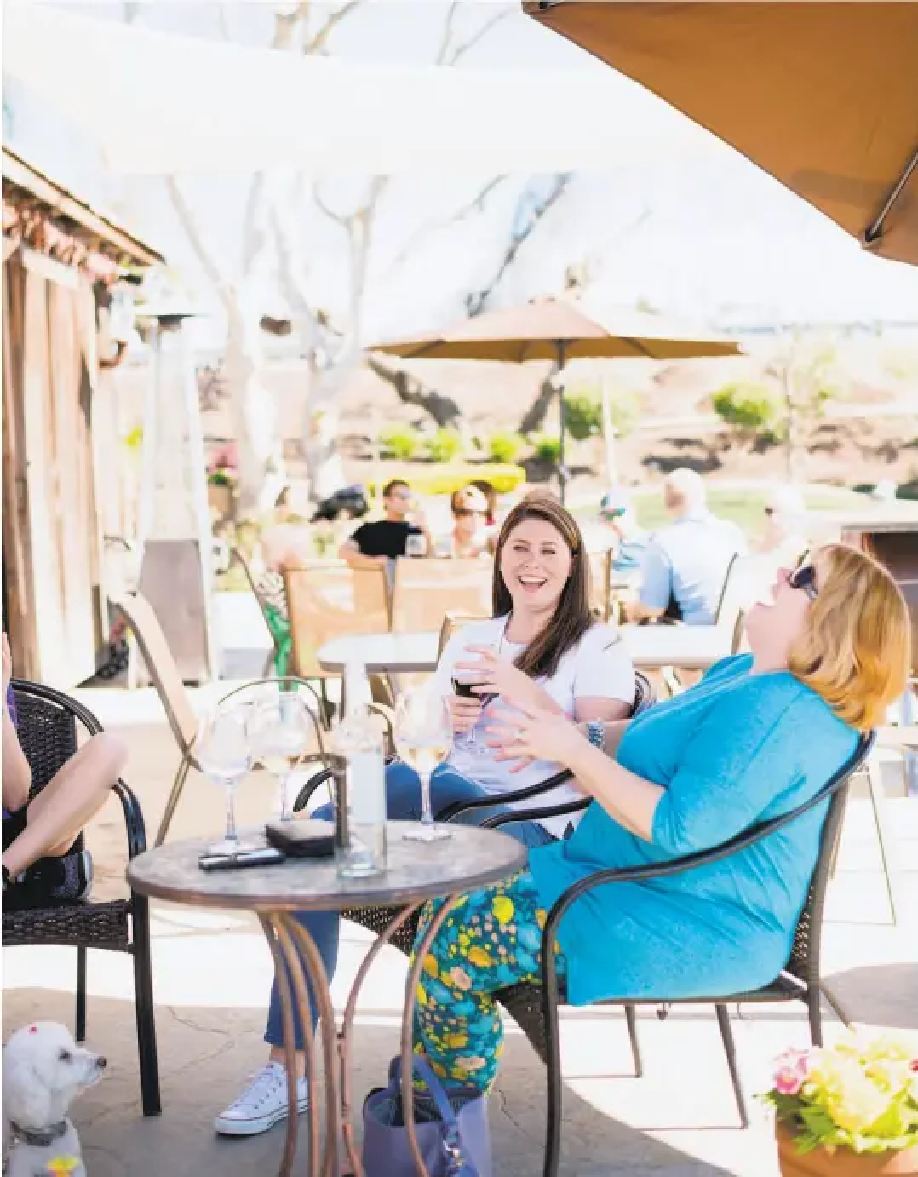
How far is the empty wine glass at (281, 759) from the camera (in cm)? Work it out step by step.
Edges: (281, 691), (281, 819)
Physical size ~ 20.6 cm
Size in pixels = 819 - 691 = 128 px
Focal length ~ 1590 px
Distance = focal length * physical size / size in pixels = 1590 * 20.6 / 128 = 255.9 cm
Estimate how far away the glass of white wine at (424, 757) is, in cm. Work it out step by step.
Edges: (425, 681), (424, 841)
Physical size ~ 25.5 cm
Size in pixels = sqrt((425 - 424)**2 + (841 - 681)**2) = 160 px
Distance = focal length * physical size / size in pixels = 1590 * 25.5 / 160 = 253.4 cm
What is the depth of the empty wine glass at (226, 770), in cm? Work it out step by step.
Edges: (222, 708), (222, 855)
Physical size ~ 22.6 cm
Size in pixels = 855 - 708 = 147 px
Distance = focal length * physical size / size in pixels = 1590 * 22.6 / 147 = 244.4 cm
